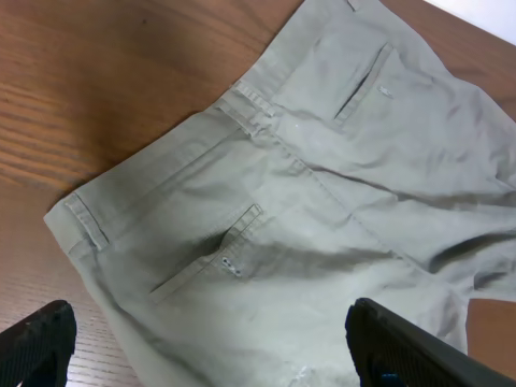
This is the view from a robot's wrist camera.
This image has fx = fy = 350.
Straight-line range from the fingertips to the shorts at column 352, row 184: 13.2in.
